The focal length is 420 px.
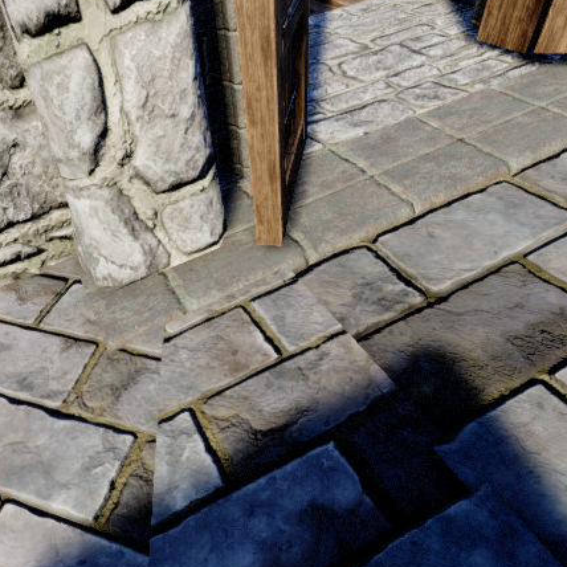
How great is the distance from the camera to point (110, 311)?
1.50 m

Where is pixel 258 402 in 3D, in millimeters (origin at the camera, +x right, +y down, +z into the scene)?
(-81, 368, 1285)

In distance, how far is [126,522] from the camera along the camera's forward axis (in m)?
1.04

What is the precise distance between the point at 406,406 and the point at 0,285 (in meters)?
1.63

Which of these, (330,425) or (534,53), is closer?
(330,425)

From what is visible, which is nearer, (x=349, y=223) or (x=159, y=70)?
(x=159, y=70)

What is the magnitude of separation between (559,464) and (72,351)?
148cm

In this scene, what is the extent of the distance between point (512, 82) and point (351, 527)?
8.50 feet

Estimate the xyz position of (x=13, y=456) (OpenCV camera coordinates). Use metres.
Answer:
(-0.80, 0.51, 1.14)

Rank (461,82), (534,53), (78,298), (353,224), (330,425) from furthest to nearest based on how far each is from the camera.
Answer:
(534,53) → (461,82) → (353,224) → (78,298) → (330,425)

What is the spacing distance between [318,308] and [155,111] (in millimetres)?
844

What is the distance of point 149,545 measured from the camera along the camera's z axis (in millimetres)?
1004

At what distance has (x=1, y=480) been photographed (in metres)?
1.09

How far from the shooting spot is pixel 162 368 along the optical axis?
137cm

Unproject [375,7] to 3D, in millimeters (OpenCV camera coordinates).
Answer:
(736, -2302, 3838)

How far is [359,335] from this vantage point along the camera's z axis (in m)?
1.50

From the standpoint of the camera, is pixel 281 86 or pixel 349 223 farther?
pixel 349 223

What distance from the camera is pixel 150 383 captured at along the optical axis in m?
1.33

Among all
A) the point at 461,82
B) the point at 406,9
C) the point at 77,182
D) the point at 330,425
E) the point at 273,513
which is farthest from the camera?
the point at 406,9

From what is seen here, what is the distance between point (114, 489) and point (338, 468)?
24.4 inches

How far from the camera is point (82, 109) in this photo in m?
1.21

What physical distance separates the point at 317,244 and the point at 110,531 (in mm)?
1214

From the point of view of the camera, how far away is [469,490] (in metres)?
1.11
